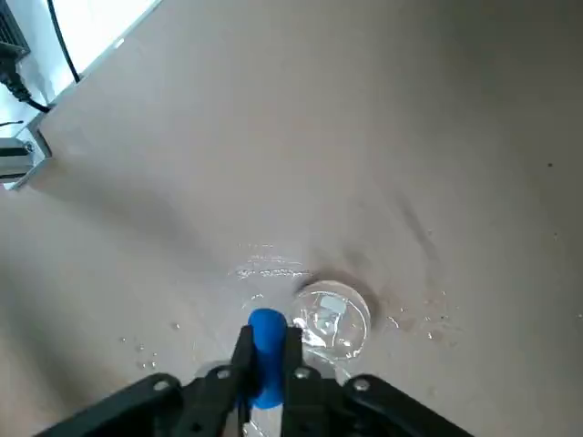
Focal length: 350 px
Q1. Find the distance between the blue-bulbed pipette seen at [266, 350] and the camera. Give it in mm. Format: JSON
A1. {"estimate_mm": 135}

